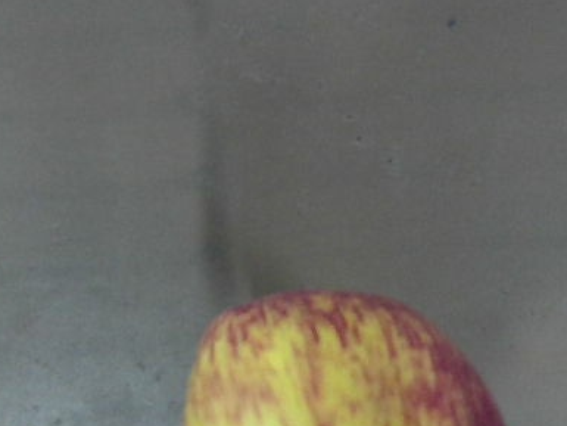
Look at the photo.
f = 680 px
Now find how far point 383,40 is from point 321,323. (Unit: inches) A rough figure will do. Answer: Around 3 in
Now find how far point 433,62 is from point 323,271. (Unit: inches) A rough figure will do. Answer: Around 2 in
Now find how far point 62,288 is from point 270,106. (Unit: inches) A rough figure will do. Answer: Around 3 in
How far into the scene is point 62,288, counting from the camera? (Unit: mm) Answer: Around 169 mm
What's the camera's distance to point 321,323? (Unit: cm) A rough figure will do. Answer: Around 11 cm
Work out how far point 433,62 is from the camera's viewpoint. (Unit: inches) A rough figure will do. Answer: Around 6 in
